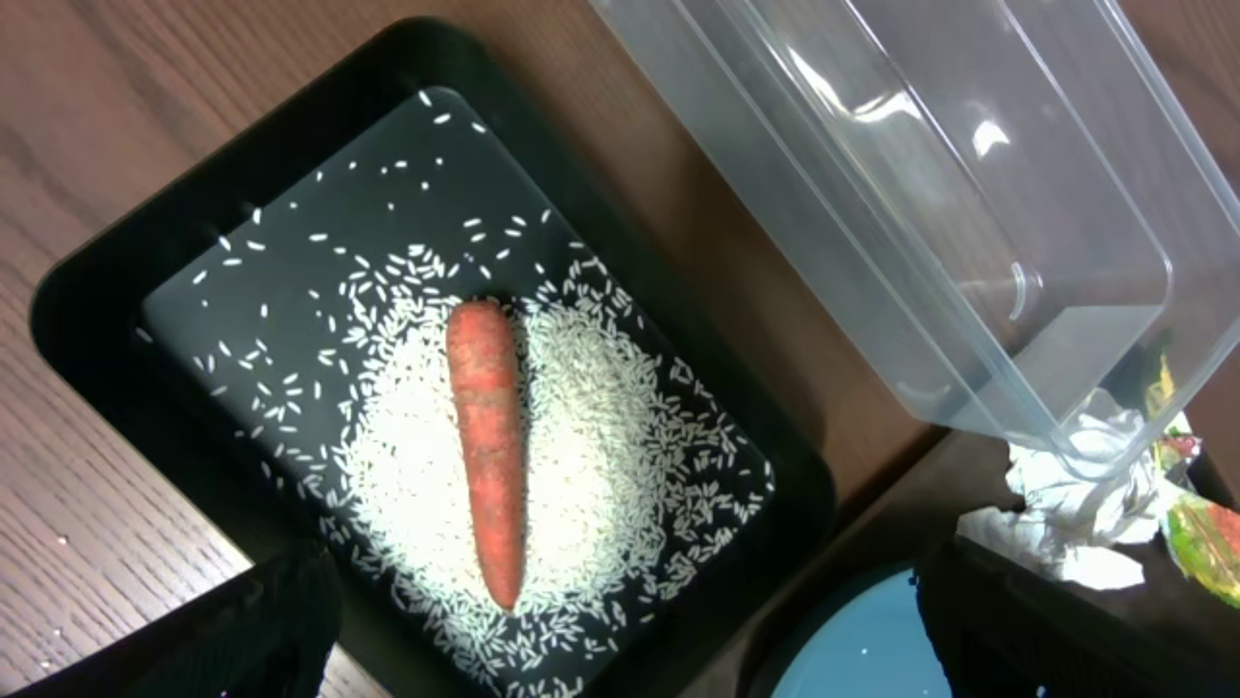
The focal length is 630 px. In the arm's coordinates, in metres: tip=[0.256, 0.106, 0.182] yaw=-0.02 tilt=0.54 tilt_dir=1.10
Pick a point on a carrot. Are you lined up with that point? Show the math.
Carrot: pixel (479, 336)
Going straight down, the gripper lands at: (518, 440)
Gap right in the picture ≈ -0.017 m
Gap up in the picture ≈ 0.042 m
Picture right, in the arm's axes = (cos(yaw), sin(yaw)) = (cos(-0.02), sin(-0.02)) = (1.000, -0.020)
Picture up, in the arm's axes = (-sin(yaw), cos(yaw)) = (0.020, 1.000)
Move = gap right × picture right + gap up × picture up = -0.017 × (1.000, -0.020) + 0.042 × (0.020, 1.000) = (-0.016, 0.042) m
Target = tip + move = (0.256, 0.106) + (-0.016, 0.042) = (0.240, 0.148) m
Length of the move = √((-0.016)² + 0.042²) = 0.045 m
Lined up (within 0.02 m)? 0.045 ≥ 0.02, so no
